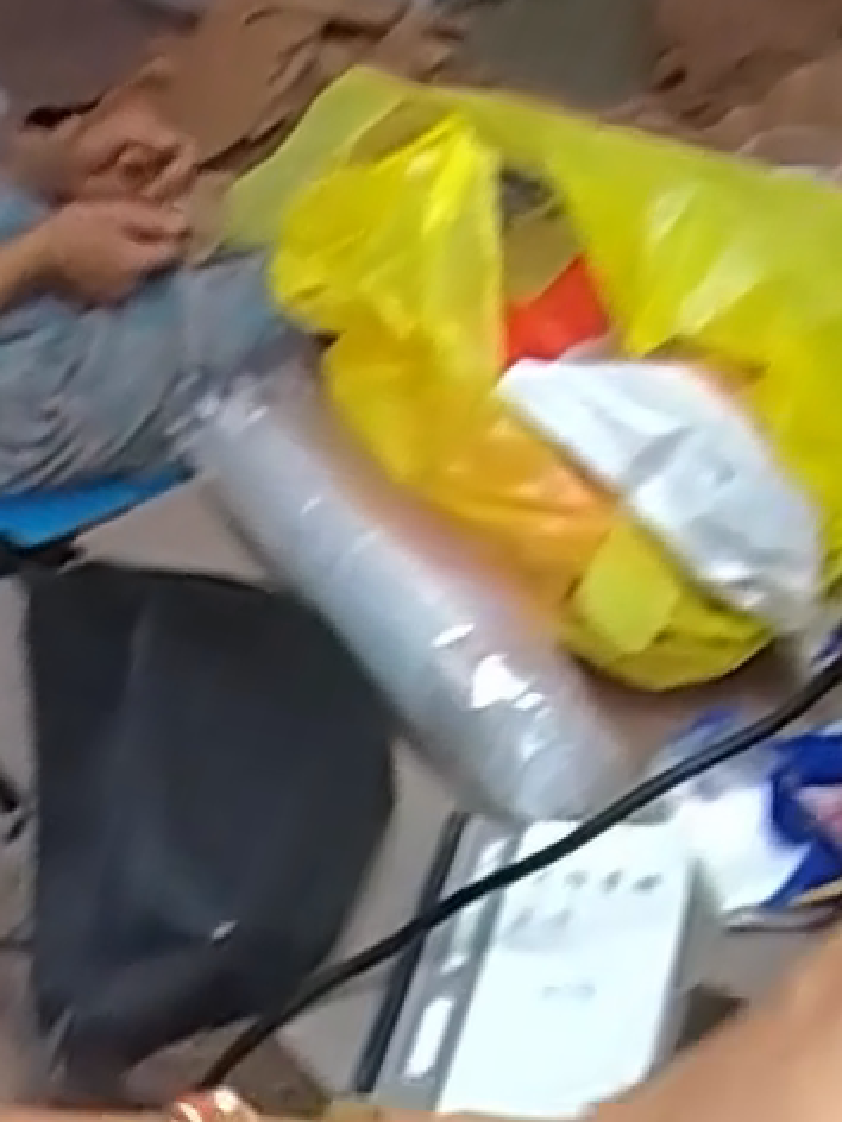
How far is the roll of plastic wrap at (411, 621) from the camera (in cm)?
73.7
